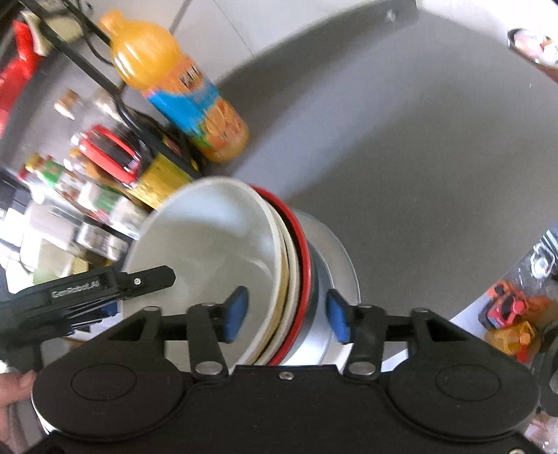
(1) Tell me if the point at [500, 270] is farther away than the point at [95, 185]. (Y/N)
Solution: N
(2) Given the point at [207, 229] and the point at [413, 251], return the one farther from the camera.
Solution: point at [413, 251]
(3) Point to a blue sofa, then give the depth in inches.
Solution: No blue sofa in this image
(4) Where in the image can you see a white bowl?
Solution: [209, 238]
